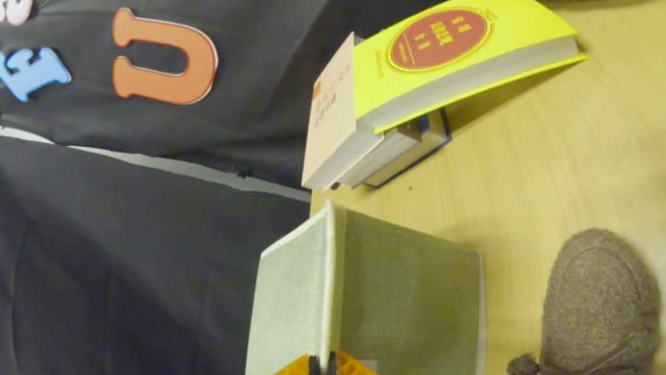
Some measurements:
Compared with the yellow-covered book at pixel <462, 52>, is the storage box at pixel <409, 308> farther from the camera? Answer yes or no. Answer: No.
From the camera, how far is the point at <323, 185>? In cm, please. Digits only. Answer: 47.3
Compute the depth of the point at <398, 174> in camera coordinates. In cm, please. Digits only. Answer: 46.4
